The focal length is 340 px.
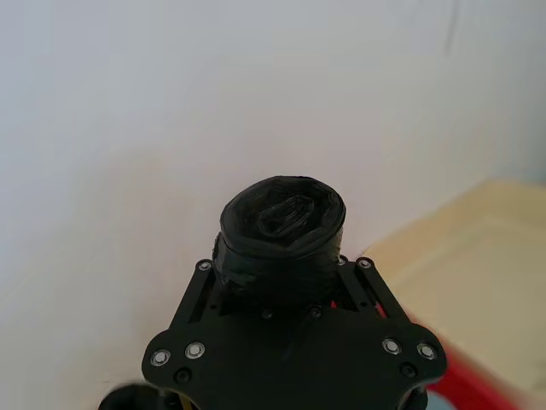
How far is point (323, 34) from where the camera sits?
30.2cm

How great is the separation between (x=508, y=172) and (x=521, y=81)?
0.178m

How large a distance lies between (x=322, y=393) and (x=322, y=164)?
0.292 metres

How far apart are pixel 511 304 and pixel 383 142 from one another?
29.9 centimetres

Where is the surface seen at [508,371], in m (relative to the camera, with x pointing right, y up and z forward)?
(0.271, -0.190, 0.380)

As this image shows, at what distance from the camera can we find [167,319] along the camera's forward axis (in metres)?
0.311

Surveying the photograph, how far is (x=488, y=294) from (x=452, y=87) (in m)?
0.300

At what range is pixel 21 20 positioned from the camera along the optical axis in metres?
0.193

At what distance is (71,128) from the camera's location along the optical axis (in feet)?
0.730

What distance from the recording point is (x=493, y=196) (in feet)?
1.917

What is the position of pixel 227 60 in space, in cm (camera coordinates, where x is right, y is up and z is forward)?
(-3.5, 11.5, 26.4)

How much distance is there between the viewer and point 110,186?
24.7 centimetres

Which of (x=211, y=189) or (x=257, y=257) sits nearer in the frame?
(x=257, y=257)

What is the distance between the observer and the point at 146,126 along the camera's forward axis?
0.817ft

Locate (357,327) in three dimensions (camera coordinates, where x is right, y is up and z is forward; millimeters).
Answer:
(29, -41, 113)

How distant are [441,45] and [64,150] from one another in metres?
0.407

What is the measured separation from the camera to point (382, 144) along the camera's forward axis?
0.414 meters

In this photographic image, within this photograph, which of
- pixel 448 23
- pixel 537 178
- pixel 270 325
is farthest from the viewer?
pixel 537 178

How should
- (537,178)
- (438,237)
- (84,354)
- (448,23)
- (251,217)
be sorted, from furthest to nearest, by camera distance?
(537,178) > (438,237) > (448,23) > (84,354) > (251,217)

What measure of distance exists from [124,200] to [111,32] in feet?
0.380

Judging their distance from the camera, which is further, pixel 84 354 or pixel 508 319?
pixel 508 319

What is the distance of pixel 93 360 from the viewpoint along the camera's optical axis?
0.278 m

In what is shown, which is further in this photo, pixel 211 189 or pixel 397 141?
pixel 397 141
